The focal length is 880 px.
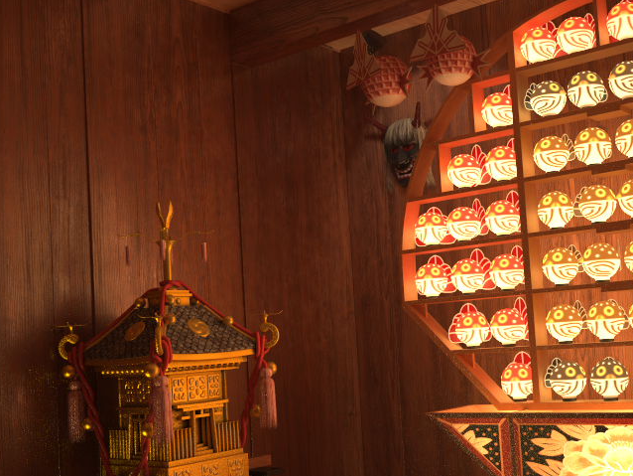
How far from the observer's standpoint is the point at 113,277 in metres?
3.61

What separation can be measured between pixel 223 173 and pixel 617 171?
182 cm

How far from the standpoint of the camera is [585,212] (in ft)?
10.6

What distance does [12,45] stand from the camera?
3.43m

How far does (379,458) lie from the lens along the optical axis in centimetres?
458

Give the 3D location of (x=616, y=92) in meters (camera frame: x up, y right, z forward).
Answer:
(0.54, 1.11, 3.19)

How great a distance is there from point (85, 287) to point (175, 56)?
1.15 m

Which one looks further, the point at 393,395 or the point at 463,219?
the point at 393,395

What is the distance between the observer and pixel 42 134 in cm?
347

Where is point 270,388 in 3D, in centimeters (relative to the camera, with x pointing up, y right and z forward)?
(-58, -18, 338)

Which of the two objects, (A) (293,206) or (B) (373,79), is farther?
(A) (293,206)

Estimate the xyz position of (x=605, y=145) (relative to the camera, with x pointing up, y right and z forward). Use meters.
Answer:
(0.35, 1.08, 3.22)

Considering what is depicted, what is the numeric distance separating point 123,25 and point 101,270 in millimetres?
1053

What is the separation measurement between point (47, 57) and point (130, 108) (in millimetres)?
401

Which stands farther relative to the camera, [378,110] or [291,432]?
[378,110]

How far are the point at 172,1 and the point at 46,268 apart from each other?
4.54 ft

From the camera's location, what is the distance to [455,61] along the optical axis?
3341 millimetres

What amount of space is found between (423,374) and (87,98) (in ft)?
6.79

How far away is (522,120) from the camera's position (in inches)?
136

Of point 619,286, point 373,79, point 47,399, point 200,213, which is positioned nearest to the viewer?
point 619,286

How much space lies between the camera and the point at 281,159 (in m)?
4.45

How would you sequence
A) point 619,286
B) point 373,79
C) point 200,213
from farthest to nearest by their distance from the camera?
point 200,213 > point 373,79 > point 619,286

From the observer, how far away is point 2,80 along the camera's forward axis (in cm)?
338
